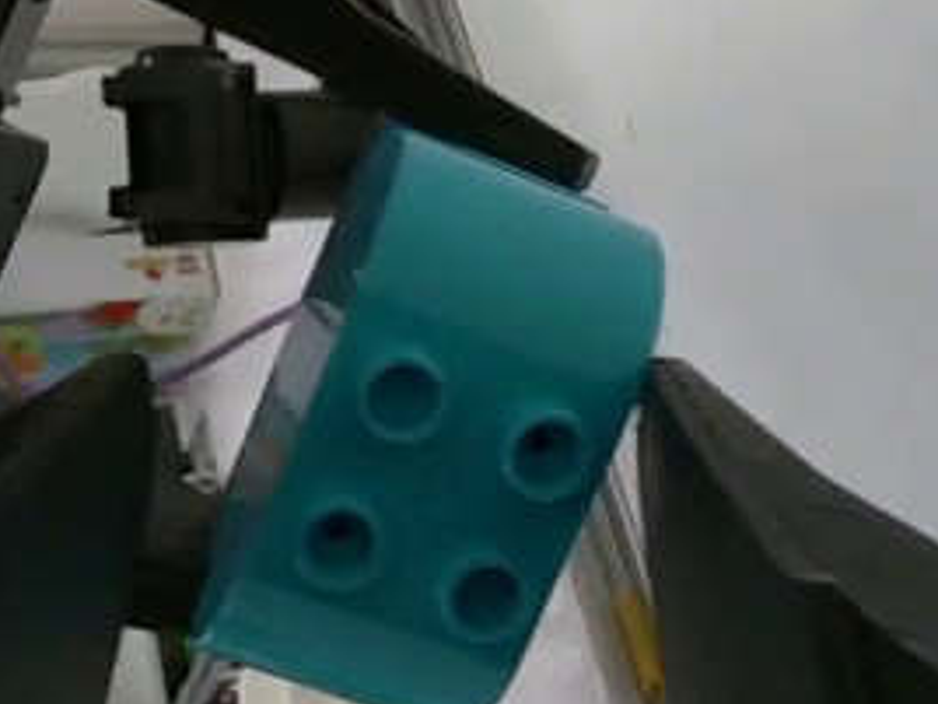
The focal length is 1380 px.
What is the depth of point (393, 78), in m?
0.172
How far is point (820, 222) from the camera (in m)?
0.383
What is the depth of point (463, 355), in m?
0.139
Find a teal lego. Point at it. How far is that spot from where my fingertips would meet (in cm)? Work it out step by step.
Where the fingertips would meet: pixel (389, 380), depth ≈ 14.9 cm
Teal lego: pixel (456, 387), depth ≈ 13.9 cm
Ahead = object depth - fingertip depth = 13.9 - 14.9 = -1.0 cm
Right of the fingertips ≈ 0.7 cm
Down from the fingertips ≈ -0.1 cm
Straight-line distance = √(ahead² + right² + down²) = √((-1.0)² + 0.7² + (-0.1)²) = 1.2 cm
